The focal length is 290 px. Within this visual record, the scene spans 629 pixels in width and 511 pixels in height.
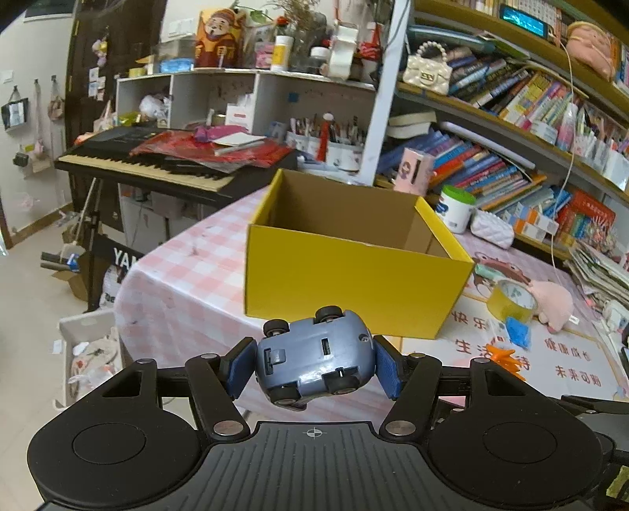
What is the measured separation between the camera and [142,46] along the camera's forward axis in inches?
39.86

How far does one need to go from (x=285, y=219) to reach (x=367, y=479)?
45.1 centimetres

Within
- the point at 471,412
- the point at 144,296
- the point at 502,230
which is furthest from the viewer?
the point at 502,230

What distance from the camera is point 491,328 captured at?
0.386m

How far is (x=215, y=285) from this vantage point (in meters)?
0.362

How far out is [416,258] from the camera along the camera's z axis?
28.0 cm

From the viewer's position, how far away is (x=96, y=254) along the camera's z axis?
1037mm

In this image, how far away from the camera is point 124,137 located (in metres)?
0.837

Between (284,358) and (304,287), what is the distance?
16.8 centimetres

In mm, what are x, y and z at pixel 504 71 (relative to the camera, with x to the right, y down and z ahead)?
(520, -552, 541)

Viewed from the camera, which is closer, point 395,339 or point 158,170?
point 395,339

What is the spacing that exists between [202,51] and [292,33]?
0.303m

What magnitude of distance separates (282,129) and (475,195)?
672 millimetres

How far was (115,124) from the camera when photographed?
1.032 m

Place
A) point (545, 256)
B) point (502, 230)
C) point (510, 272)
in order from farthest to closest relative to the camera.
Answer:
point (545, 256) > point (502, 230) > point (510, 272)

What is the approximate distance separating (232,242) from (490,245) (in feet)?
2.049

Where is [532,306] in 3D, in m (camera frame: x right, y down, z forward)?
(0.368, 0.059, 0.398)

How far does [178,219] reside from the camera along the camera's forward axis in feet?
3.739

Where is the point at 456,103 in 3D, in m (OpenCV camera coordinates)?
(0.364, -0.437, 0.611)

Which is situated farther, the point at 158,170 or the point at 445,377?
the point at 158,170

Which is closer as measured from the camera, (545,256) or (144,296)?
(144,296)

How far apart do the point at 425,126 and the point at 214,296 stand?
27.27 inches

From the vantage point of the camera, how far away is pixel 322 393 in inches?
4.78
